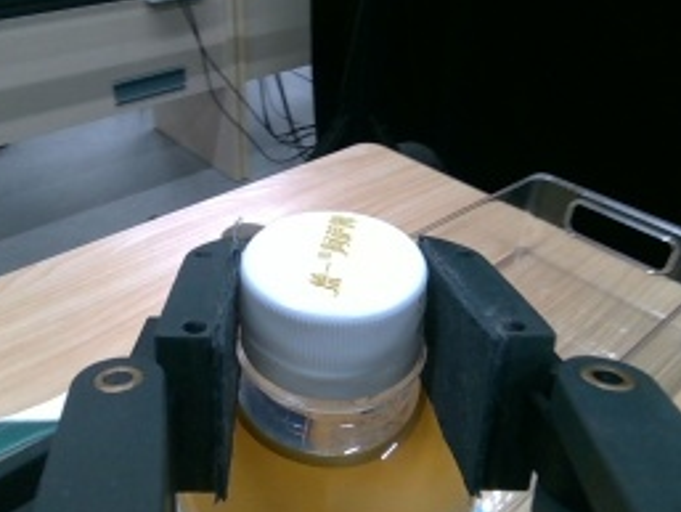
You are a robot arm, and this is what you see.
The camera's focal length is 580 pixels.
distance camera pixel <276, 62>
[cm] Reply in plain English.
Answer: In this image, the depth of pixel <276, 62> is roughly 174.4 cm.
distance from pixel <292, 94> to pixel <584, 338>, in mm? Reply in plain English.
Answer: A straight line from pixel <292, 94> to pixel <584, 338> would be 1620 mm long.
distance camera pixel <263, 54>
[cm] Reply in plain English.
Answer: Pixel <263, 54> appears at a camera distance of 169.9 cm.
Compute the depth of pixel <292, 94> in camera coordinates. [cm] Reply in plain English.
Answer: In this image, the depth of pixel <292, 94> is roughly 192.4 cm.
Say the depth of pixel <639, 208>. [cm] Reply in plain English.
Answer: Pixel <639, 208> sits 132.2 cm from the camera.
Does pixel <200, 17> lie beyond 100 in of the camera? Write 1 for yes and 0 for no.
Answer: 0
